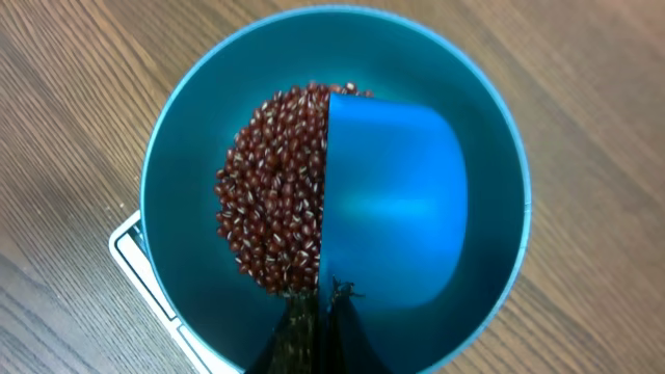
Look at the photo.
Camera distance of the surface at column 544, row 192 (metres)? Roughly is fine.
0.25 metres.
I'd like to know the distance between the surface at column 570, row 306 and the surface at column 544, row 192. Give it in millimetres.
84 millimetres.
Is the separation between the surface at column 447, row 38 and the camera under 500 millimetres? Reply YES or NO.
YES.
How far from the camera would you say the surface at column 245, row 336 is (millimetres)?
160 millimetres.
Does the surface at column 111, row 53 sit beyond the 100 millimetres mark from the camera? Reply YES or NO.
YES.
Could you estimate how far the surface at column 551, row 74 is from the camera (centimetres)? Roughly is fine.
25 centimetres.
